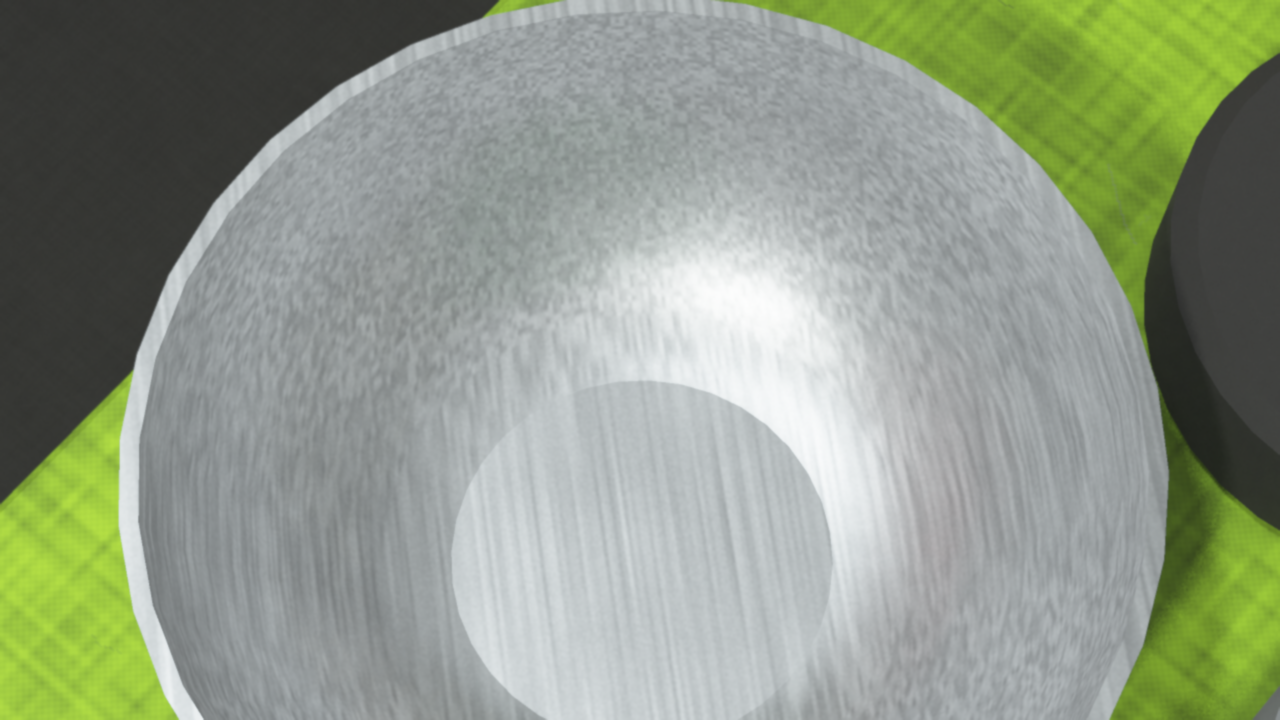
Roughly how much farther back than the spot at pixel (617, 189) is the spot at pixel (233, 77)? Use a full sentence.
Measured from the camera, the spot at pixel (233, 77) sits behind the spot at pixel (617, 189) by 87.8 cm.
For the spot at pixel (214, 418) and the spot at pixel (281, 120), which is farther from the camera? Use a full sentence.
Out of the spot at pixel (214, 418) and the spot at pixel (281, 120), the one further from the camera is the spot at pixel (281, 120).
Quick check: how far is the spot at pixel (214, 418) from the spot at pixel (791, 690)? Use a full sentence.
The direct distance between the spot at pixel (214, 418) and the spot at pixel (791, 690) works out to 10.8 cm.
